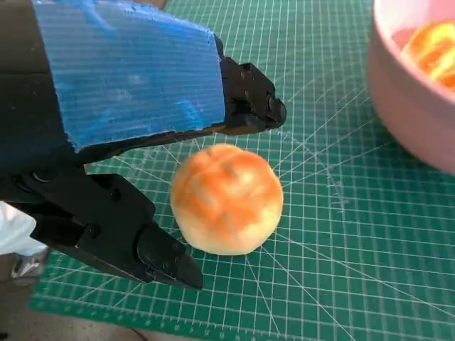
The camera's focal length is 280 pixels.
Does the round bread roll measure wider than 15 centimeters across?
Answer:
No
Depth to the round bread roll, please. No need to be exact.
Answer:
Roughly 16 centimeters from the viewpoint.
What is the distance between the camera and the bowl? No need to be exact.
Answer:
It's roughly 15 centimeters from the lens.
